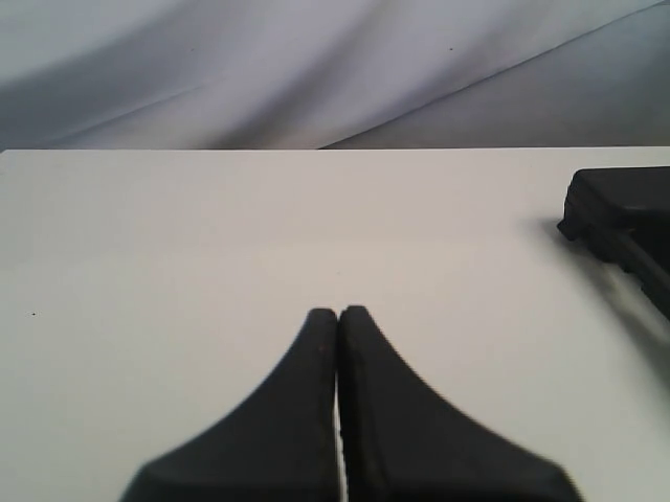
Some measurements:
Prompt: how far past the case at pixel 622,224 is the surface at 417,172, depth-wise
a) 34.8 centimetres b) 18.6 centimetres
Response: b

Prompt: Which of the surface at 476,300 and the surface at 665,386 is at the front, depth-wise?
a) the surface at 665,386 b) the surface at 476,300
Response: a

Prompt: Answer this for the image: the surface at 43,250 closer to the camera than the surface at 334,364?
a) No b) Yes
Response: a

